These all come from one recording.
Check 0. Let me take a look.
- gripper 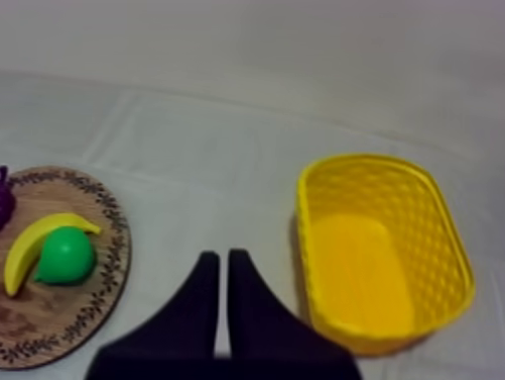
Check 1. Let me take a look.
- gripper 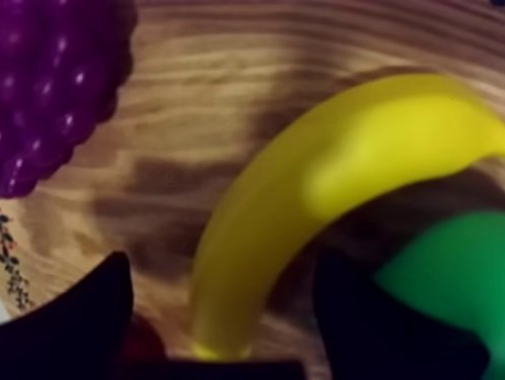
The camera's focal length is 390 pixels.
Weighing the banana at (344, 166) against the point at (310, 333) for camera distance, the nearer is the banana at (344, 166).
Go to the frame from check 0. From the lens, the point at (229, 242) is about 489 millimeters away.
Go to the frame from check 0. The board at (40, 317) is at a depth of 400 millimeters.
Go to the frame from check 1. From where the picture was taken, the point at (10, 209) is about 179 millimeters away.
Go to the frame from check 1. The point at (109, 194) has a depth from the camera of 167 millimeters.
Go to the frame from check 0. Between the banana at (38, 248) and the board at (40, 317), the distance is 88 millimeters.
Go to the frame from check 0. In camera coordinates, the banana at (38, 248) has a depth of 437 millimeters.
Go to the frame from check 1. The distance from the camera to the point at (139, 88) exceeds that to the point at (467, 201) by 27 millimeters.
